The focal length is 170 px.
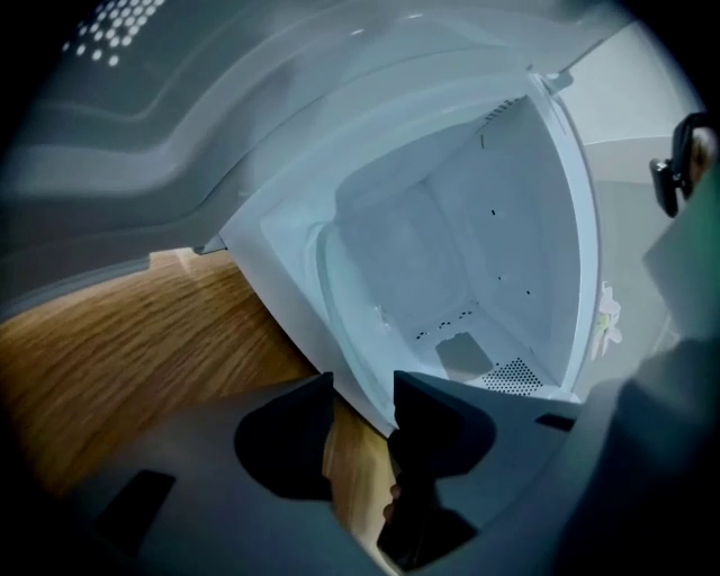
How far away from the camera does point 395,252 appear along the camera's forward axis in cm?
30.4

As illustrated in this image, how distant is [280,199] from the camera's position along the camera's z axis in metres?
0.07

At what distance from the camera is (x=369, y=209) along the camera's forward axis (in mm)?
276

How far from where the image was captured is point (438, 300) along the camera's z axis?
0.33 m

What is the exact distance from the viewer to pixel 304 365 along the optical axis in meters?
0.12

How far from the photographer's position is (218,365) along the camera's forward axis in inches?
2.66

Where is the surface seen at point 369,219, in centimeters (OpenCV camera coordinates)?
(1.6, -12.3, 28.6)

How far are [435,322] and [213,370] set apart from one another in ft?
1.19

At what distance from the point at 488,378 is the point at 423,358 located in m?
0.12

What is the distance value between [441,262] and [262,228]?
30.3cm

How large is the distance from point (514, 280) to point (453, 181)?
0.16m

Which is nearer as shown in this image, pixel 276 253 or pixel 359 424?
pixel 276 253

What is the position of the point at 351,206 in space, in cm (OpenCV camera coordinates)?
(-1.4, -12.8, 24.5)

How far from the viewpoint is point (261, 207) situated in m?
0.07

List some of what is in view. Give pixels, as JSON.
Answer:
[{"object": "clear round glass turntable plate", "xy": [326, 315]}]

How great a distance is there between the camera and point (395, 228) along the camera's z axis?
0.29 meters

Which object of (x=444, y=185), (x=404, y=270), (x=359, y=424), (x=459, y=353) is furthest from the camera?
(x=404, y=270)

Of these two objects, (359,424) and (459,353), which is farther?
(459,353)
